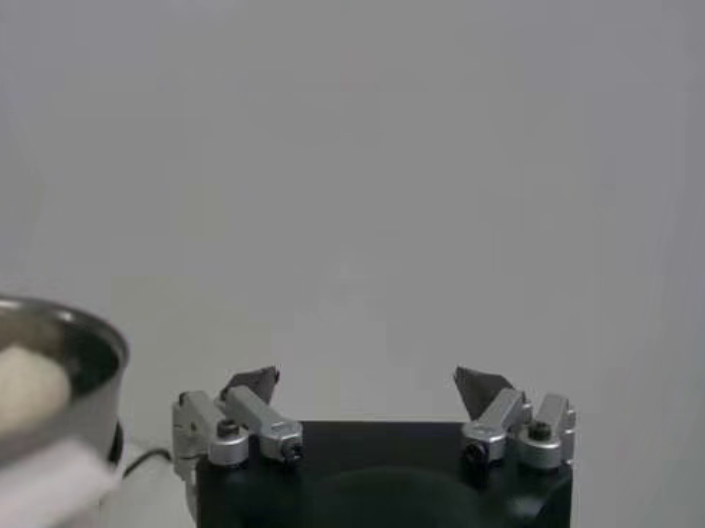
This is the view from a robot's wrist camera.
The depth of the point at 68,495 is 0.226 meters.
In this photo, of the point at 50,293 and the point at 428,227, the more distant one is the point at 50,293.
In this photo, of the point at 101,411 and the point at 409,223, the more distant one is the point at 409,223.
